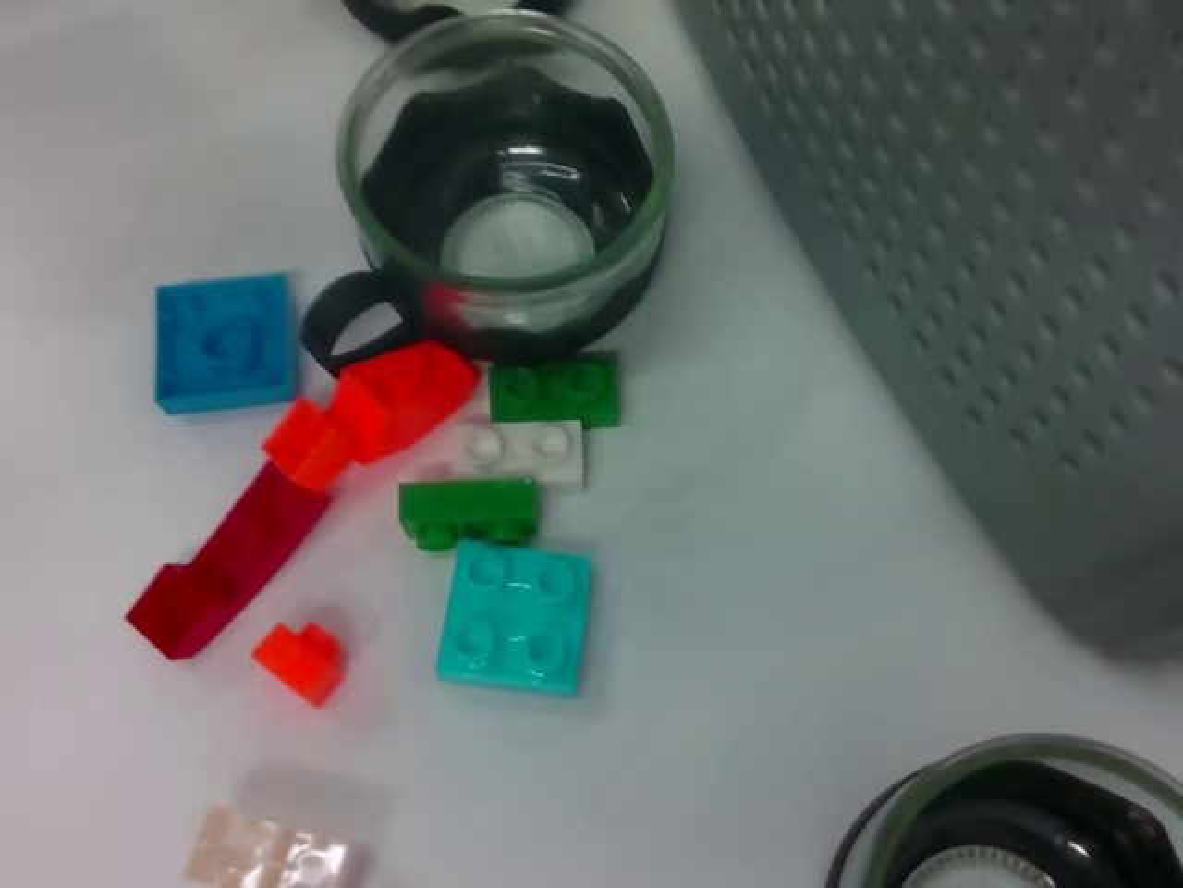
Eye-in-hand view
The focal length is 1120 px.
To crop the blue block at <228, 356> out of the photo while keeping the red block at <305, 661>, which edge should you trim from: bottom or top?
top

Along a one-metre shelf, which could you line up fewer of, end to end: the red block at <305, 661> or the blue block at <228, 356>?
the blue block

